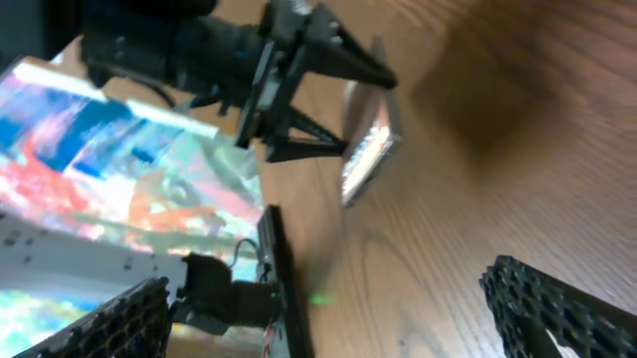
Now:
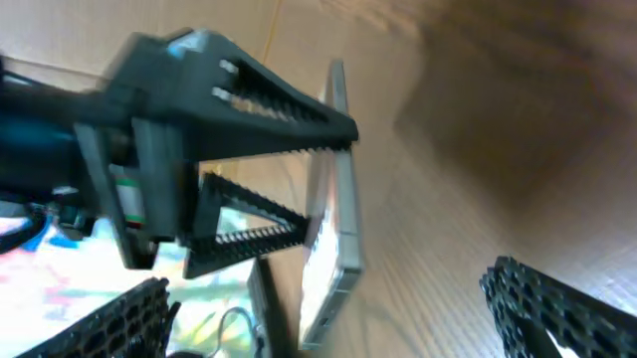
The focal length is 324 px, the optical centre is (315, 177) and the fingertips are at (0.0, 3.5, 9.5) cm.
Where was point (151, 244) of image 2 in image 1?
[253, 133]
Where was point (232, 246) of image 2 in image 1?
[300, 144]
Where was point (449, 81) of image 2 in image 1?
[462, 70]
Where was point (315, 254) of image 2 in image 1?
[361, 149]
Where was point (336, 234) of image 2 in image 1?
[388, 127]
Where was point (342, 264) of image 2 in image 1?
[393, 138]
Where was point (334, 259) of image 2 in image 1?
[386, 137]
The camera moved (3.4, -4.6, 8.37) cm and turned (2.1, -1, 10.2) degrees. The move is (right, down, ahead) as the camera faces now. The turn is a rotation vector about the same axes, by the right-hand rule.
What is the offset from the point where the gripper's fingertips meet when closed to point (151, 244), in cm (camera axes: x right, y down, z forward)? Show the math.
In image 1: (253, 133)
Lens distortion: small
With the camera's turn undone = (253, 133) rotated by (-2.1, 1, -10.2) degrees = (253, 156)
Disparity in x = 253 - 151 = 102 px
Pixels from centre = 253 - 315 = -62 px
Depth = (focal length · move right - pixels from centre · move ahead) / disparity = (324 · 3.4 - (-62) · 8.37) / 102 = (1101.6 - (-518.94)) / 102 = 1620.54 / 102 = 15.9 cm
Right of the camera = (x - centre x) · depth / focal length = (151 - 315) · 15.9 / 324 = -8.0 cm
Down from the camera = (y - centre y) · depth / focal length = (244 - 177) · 15.9 / 324 = 3.3 cm
Offset = (right, down, depth) - fingertips = (-8.0, 3.3, 15.9) - (0.0, 3.5, 9.5) = (-8.0, -0.2, 6.4) cm
Would closing now pinch that exact spot? no
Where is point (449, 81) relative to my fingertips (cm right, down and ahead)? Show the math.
In image 1: (462, 70)
Lens distortion: small
With the camera's turn undone = (462, 70) rotated by (-2.1, 1, -10.2) degrees = (447, 58)
Disparity in y = 58 - 81 = -23 px
Pixels from centre = 58 - 177 = -119 px
Depth = (focal length · move down - pixels from centre · move ahead) / disparity = (324 · (-4.6) - (-119) · 8.37) / (-23) = (-1490.4 - (-996.03)) / (-23) = -494.37 / (-23) = 21.5 cm
Right of the camera = (x - centre x) · depth / focal length = (449 - 315) · 21.5 / 324 = 8.9 cm
Down from the camera = (y - centre y) · depth / focal length = (81 - 177) · 21.5 / 324 = -6.4 cm
Offset = (right, down, depth) - fingertips = (8.9, -6.4, 21.5) - (0.0, 3.5, 9.5) = (8.9, -9.9, 12.0) cm
Would closing now pinch that exact spot? no
